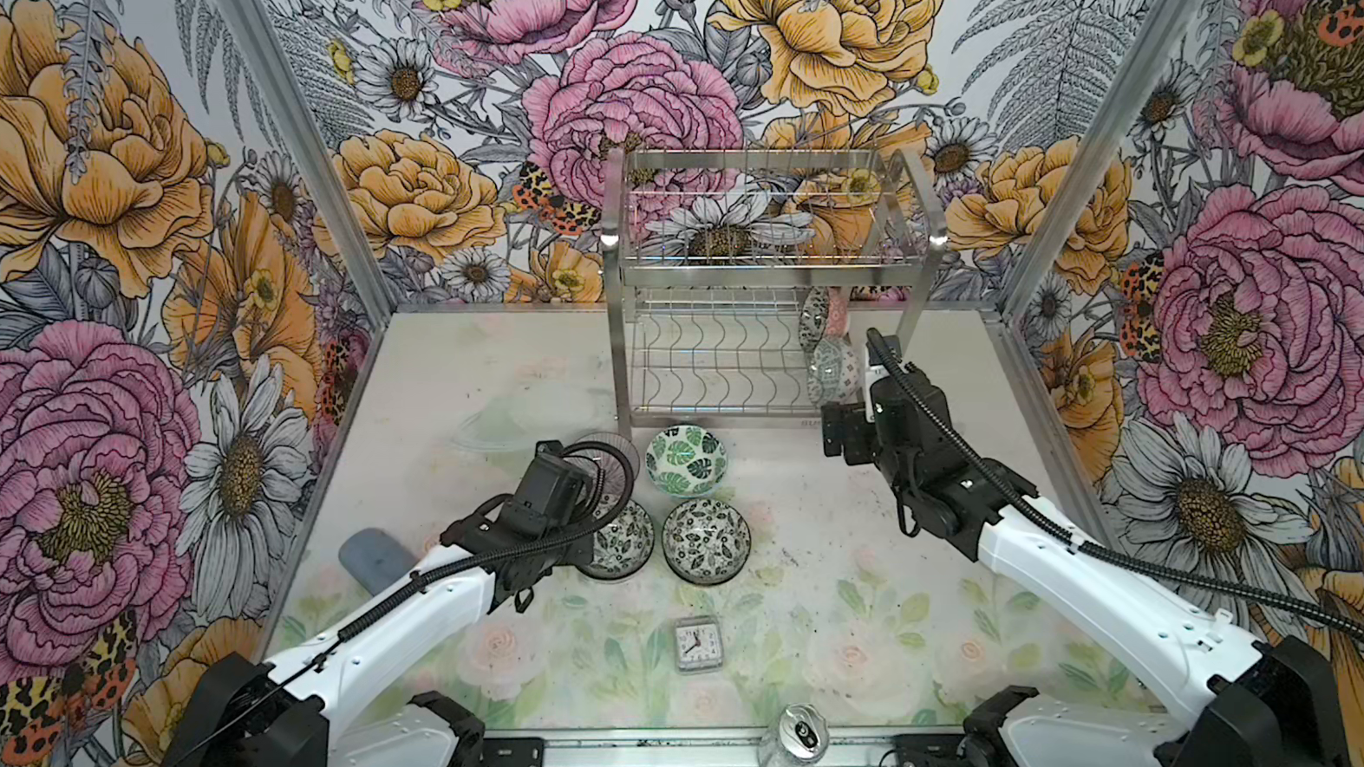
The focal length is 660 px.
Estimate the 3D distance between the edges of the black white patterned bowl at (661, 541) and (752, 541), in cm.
12.1
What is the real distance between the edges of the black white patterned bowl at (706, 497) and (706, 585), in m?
0.114
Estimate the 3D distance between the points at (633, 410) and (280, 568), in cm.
55.4
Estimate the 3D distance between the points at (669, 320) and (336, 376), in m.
0.569
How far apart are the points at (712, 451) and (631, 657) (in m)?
0.308
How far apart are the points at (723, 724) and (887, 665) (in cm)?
22.1
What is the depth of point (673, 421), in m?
1.020
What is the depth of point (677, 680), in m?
0.821
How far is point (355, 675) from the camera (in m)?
0.455
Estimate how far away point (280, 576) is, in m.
0.941
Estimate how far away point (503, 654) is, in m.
0.837
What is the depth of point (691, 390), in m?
1.069
